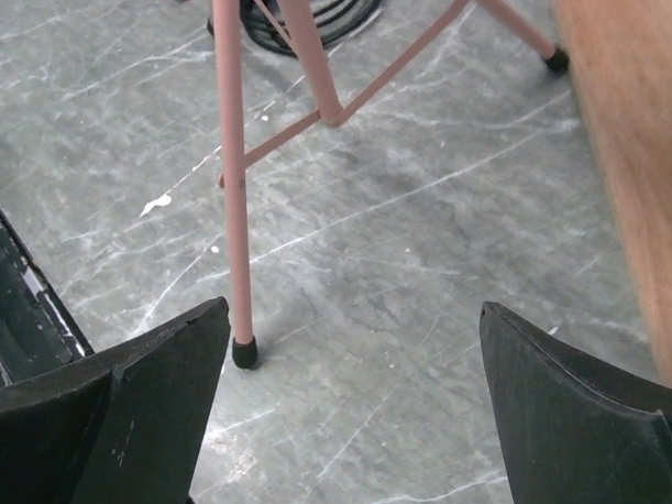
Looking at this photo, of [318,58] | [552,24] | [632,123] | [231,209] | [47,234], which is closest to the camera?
[231,209]

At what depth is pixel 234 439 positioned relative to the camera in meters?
0.37

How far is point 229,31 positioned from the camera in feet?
0.82

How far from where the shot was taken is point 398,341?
37.0 cm

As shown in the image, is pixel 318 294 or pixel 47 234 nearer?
pixel 318 294

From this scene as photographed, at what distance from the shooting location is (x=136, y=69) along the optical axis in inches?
21.34

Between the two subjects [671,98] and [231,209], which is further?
[671,98]

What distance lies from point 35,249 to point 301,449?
0.33m

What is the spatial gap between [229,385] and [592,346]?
11.03 inches

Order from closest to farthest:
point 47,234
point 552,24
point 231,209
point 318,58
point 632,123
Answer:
1. point 231,209
2. point 318,58
3. point 632,123
4. point 552,24
5. point 47,234

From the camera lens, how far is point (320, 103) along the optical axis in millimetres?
388

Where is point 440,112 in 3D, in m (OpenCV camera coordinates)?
(0.098, -0.130, 0.439)

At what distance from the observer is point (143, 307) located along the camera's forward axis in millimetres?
429

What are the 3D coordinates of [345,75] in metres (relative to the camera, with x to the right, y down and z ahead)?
(0.010, -0.177, 0.478)

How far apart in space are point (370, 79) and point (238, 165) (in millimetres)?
233

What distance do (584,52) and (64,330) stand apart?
0.53 m

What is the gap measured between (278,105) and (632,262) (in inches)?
13.75

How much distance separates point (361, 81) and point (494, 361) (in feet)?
1.30

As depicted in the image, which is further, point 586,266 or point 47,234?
point 47,234

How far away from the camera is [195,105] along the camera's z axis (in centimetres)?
50.5

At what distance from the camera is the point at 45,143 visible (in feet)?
1.74

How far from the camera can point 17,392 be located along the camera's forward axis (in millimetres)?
82

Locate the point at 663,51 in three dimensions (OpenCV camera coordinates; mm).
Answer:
(291, -178, 400)
